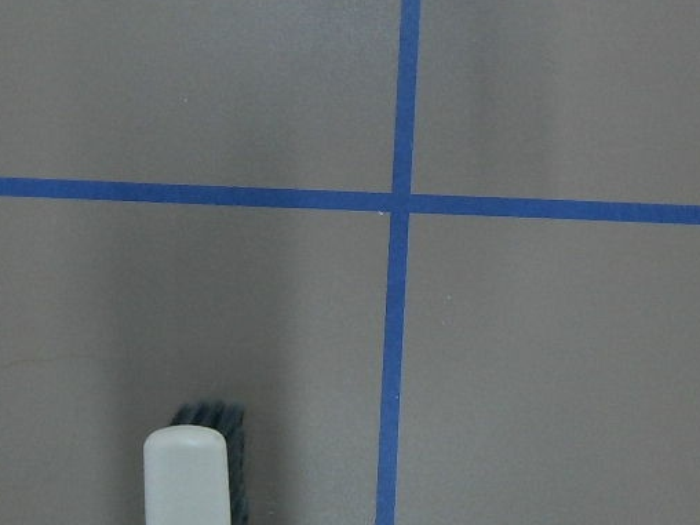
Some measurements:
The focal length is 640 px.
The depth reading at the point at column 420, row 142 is 34 cm.
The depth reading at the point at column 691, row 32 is 34 cm.
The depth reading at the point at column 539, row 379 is 34 cm.
